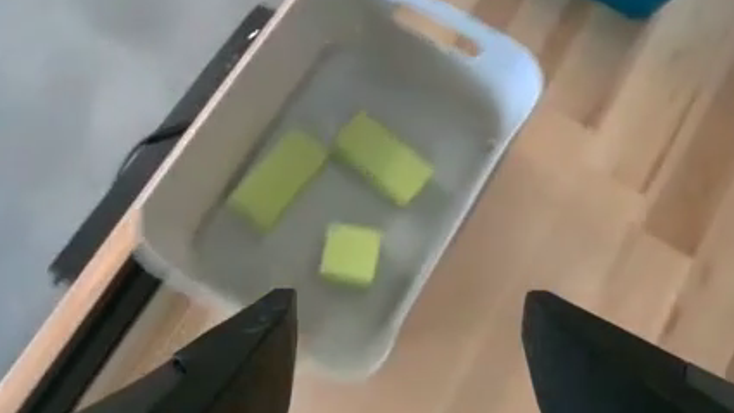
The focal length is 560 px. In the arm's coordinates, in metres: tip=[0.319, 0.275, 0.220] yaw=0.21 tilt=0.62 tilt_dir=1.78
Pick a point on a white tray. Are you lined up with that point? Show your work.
White tray: pixel (496, 69)
Spot straight below the gripper: (388, 359)
Error right in the image: about 0.061 m
Error up in the image: about 0.155 m
Image right, in the arm's axes = (cos(yaw), sin(yaw)) = (cos(0.21), sin(0.21)) = (0.978, 0.208)
Image up, in the arm's axes = (-sin(yaw), cos(yaw)) = (-0.208, 0.978)
Move = error right * image right + error up * image up = 0.061 * (0.978, 0.208) + 0.155 * (-0.208, 0.978) = (0.027, 0.164) m
Goal = tip + move = (0.319, 0.275) + (0.027, 0.164) = (0.346, 0.439) m
Distance to move = sqrt(0.027^2 + 0.164^2) = 0.166 m
Lined up (within 0.02 m)? 0.166 >= 0.02, so no
